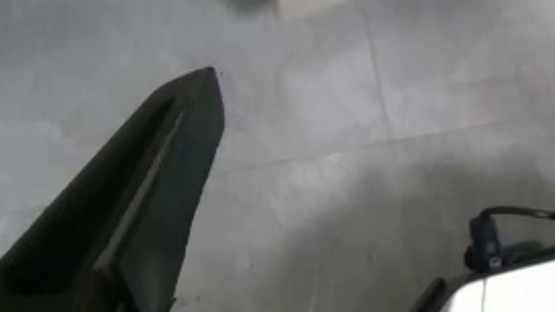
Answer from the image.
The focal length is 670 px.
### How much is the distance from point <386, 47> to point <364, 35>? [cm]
3.2

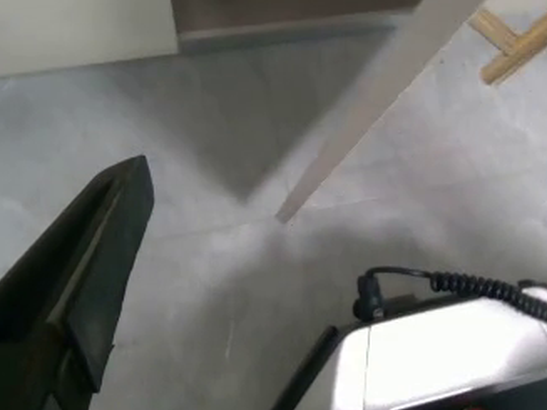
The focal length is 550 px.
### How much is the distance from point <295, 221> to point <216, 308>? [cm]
16.8

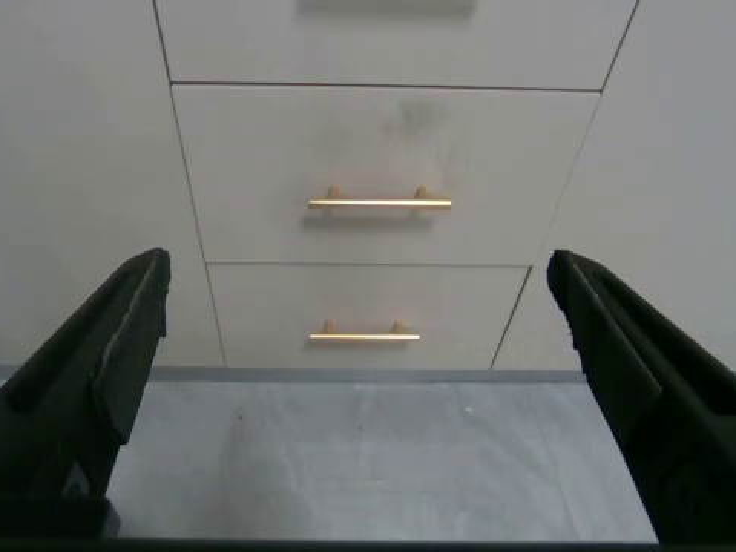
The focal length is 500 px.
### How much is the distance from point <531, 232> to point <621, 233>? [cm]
12.3

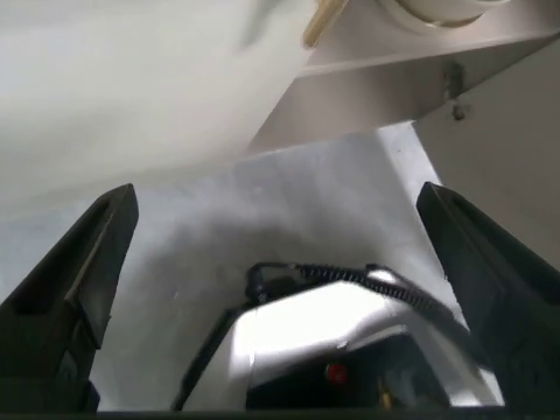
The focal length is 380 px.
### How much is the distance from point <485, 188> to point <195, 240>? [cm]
54.2

